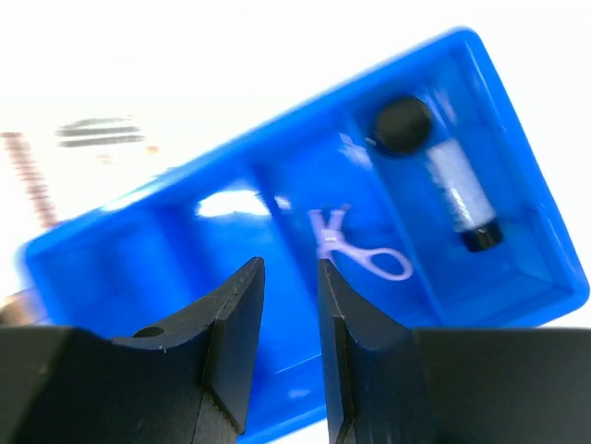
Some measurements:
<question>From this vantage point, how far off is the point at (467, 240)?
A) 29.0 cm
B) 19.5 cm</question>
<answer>A) 29.0 cm</answer>
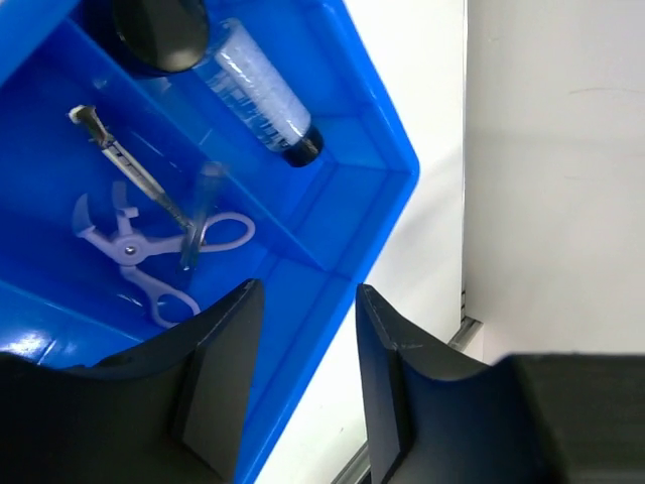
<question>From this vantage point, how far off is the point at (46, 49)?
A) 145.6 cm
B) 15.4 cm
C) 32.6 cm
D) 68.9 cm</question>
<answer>B) 15.4 cm</answer>
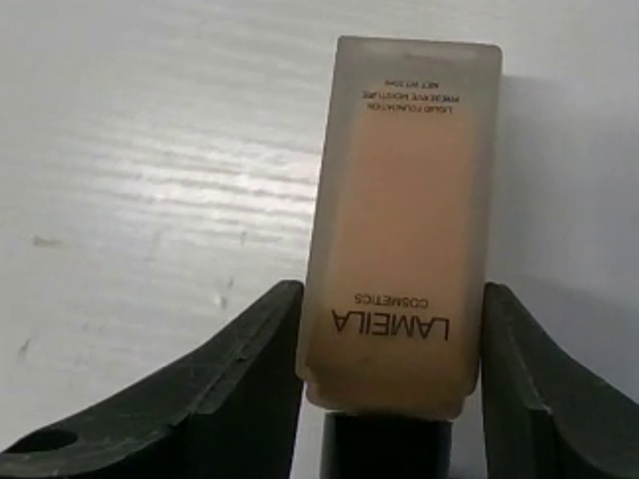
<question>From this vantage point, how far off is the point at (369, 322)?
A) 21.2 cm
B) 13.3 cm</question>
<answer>B) 13.3 cm</answer>
